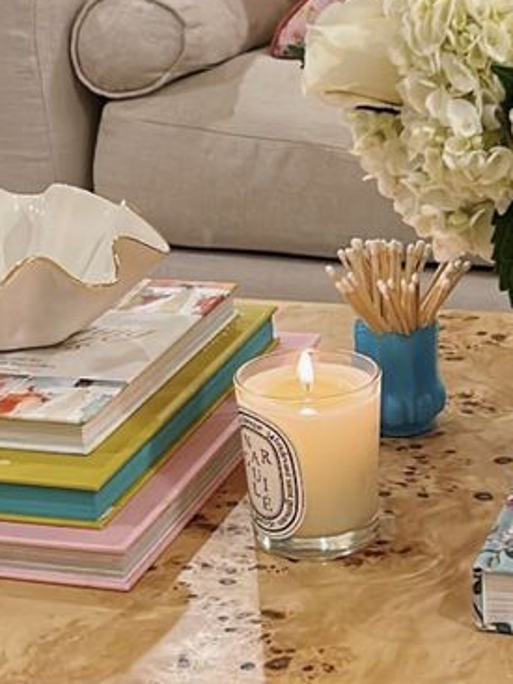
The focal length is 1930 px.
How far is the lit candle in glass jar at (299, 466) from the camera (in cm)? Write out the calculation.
Edge pixels: (306, 347), (305, 556)
Real span: about 10.7 cm
Span in pixels = sqrt((306 - 305)^2 + (556 - 347)^2) = 209 px
Distance from the camera = focal length * real span / span in pixels = 1930 * 10.7 / 209 = 98.8 cm
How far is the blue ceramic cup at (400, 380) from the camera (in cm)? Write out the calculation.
Edge pixels: (398, 333), (398, 441)
Real span: about 6.5 cm
Span in pixels = 441 - 333 = 108 px
Distance from the camera = focal length * real span / span in pixels = 1930 * 6.5 / 108 = 116.2 cm
